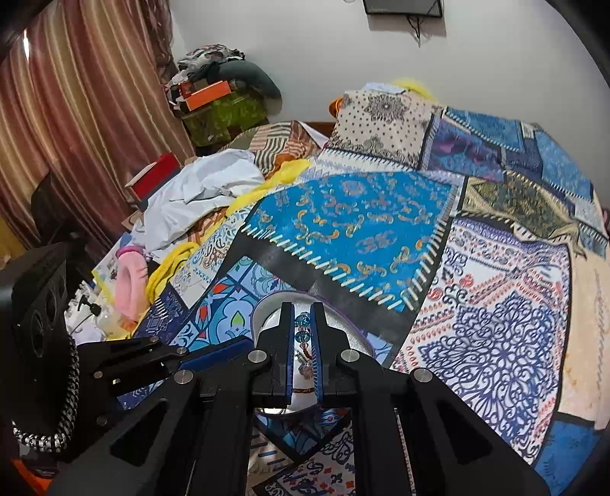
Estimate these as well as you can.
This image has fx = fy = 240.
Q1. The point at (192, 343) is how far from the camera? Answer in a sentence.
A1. From where the picture was taken, the point at (192, 343) is about 212 mm away.

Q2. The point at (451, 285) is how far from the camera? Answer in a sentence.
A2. From where the picture was taken, the point at (451, 285) is about 186 mm away.

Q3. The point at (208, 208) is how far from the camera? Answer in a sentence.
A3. From where the picture was taken, the point at (208, 208) is about 603 mm away.

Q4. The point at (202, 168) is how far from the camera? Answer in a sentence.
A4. From where the picture was taken, the point at (202, 168) is about 759 mm away.

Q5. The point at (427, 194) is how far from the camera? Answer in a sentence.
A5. From where the picture was taken, the point at (427, 194) is about 292 mm away.

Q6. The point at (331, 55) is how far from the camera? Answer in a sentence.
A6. From where the picture was taken, the point at (331, 55) is about 1009 mm away.

